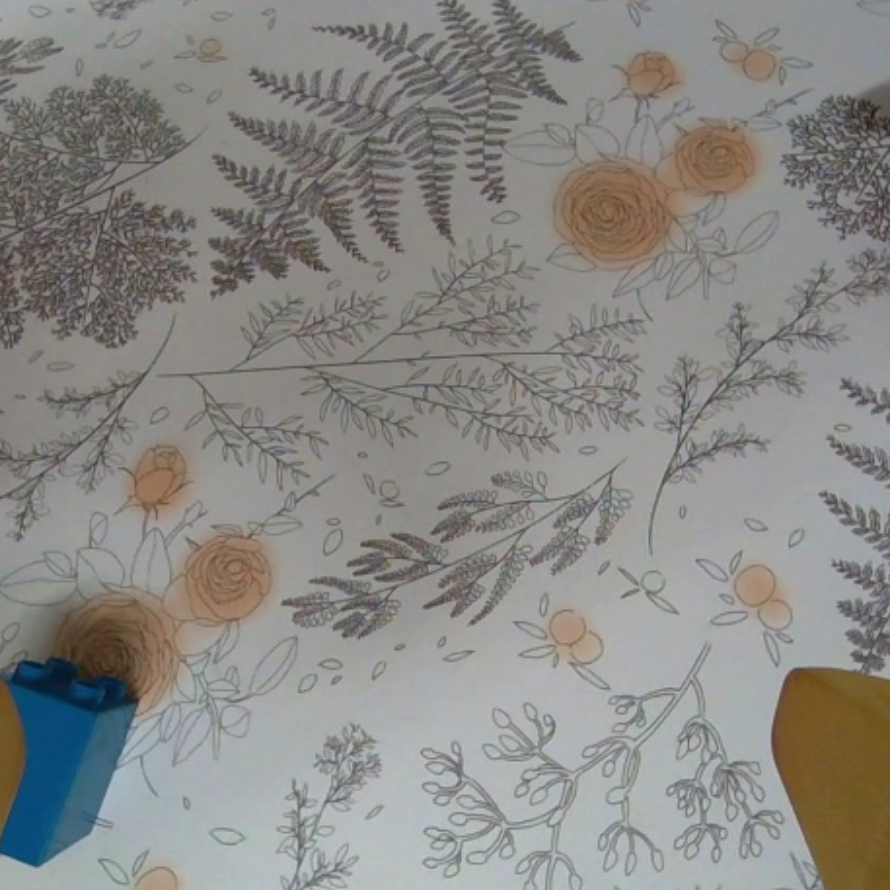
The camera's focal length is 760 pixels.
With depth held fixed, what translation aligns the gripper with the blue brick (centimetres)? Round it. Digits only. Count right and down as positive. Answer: -8, +9
